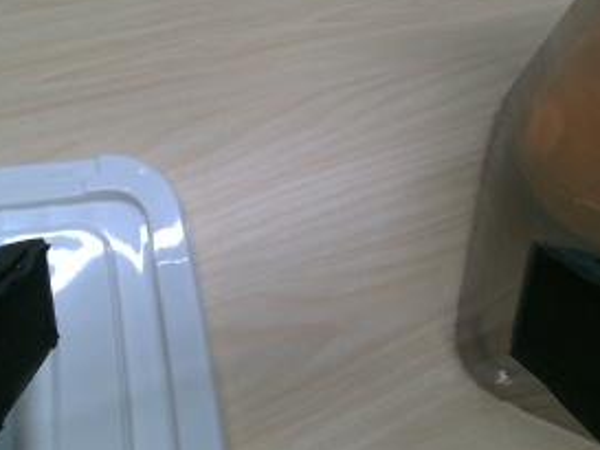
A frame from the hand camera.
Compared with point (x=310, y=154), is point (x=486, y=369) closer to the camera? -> yes
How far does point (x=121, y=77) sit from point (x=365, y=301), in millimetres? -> That's roughly 185 millimetres.
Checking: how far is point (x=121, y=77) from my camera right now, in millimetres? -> It's roughly 268 millimetres from the lens.
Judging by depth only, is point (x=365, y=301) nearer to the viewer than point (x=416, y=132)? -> yes
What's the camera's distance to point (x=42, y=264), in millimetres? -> Roughly 82 millimetres from the viewpoint.
